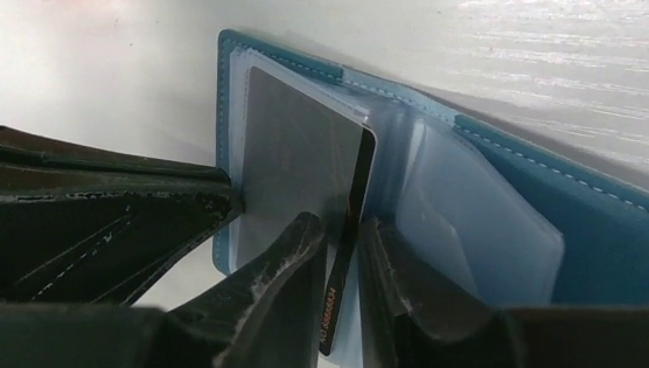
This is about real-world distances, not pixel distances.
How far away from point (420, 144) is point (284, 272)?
0.195 ft

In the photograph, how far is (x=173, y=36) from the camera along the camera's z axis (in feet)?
0.696

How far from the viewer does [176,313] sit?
77mm

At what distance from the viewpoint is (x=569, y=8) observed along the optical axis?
10.7 centimetres

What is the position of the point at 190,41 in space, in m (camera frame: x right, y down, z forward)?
(-0.054, -0.058, 0.204)

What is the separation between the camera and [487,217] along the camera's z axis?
127 millimetres

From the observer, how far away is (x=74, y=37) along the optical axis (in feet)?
0.900

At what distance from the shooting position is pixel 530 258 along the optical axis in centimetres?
12.1

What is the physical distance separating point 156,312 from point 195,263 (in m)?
0.215

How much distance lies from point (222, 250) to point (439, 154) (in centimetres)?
11.6

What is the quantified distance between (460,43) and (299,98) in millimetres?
54

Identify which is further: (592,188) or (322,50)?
(322,50)

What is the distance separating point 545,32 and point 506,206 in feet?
0.139

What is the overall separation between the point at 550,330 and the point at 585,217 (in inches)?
3.65

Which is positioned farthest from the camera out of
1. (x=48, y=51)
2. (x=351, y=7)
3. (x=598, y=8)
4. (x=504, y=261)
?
(x=48, y=51)

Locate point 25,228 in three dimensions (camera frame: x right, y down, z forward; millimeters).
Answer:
(-87, 13, 151)

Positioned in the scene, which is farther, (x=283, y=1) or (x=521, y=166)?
(x=283, y=1)

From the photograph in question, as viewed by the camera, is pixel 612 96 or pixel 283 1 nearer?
pixel 612 96

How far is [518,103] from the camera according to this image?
12.1cm

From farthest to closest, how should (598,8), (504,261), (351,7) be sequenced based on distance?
(351,7)
(504,261)
(598,8)

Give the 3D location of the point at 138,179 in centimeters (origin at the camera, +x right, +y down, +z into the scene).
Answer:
(-6.0, -0.2, 16.6)

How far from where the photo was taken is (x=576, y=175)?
0.114 metres

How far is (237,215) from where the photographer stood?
191 mm
